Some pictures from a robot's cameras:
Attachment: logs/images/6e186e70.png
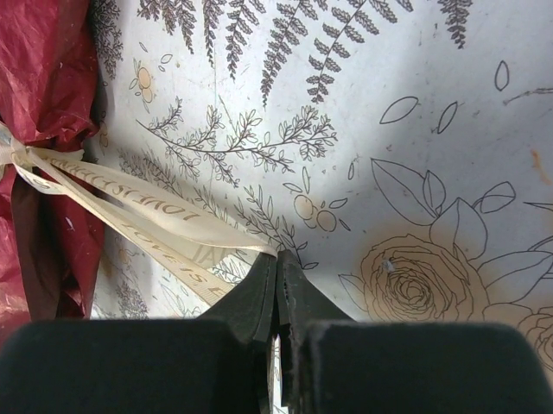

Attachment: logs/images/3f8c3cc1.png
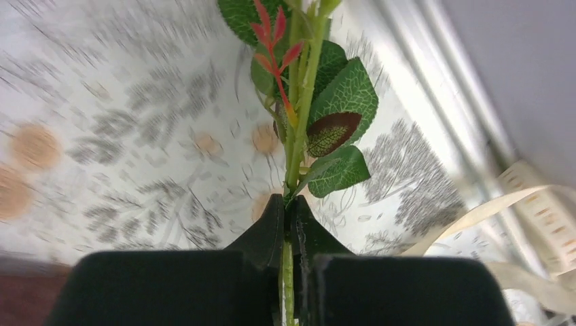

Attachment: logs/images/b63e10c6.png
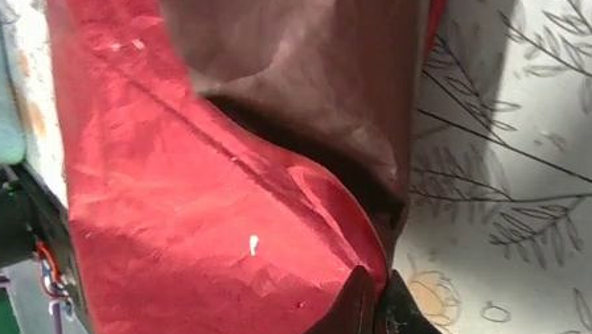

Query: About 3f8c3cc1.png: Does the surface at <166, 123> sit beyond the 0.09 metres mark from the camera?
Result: Yes
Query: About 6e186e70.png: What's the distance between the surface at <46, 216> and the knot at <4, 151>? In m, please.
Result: 0.045 metres
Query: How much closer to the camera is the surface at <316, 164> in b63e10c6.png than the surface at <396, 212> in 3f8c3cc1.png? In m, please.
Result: 0.074 metres
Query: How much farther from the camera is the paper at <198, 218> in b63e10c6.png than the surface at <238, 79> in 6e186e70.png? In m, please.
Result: 0.041 metres
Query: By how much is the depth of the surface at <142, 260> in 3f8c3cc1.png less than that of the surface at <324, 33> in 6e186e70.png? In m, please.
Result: 0.079 metres
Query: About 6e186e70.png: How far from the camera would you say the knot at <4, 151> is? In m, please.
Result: 0.225 metres
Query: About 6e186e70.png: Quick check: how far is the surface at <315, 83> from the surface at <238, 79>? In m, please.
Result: 0.036 metres
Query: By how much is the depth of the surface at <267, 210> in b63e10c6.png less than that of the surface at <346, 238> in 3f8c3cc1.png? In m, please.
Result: 0.046 metres
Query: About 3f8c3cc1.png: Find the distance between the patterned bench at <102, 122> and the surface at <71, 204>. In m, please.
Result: 0.060 metres
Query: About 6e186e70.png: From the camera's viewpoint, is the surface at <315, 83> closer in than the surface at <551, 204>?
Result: No
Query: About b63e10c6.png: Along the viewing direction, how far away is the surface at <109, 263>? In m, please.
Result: 0.206 metres
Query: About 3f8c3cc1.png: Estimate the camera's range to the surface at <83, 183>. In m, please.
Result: 0.188 metres
